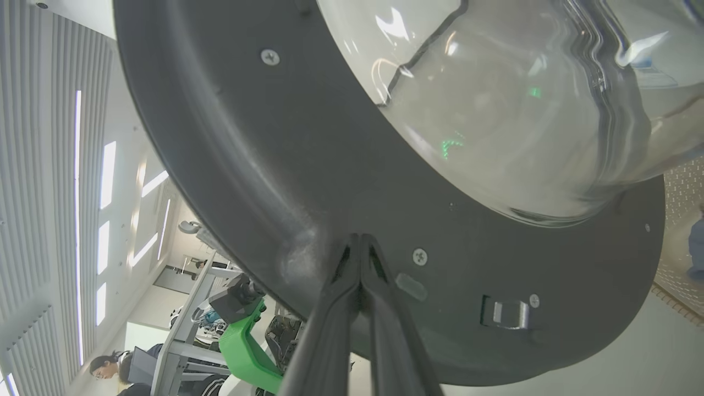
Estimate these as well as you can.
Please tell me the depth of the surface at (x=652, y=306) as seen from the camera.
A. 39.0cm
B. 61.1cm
A
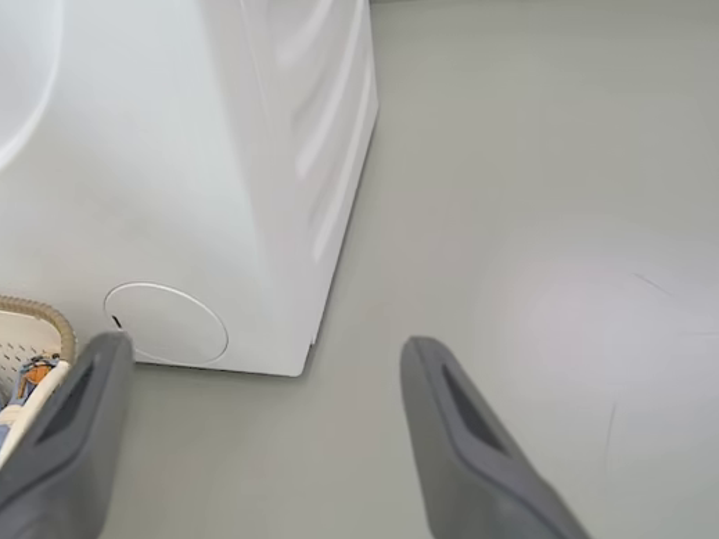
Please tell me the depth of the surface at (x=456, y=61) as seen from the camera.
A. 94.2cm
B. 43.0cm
A
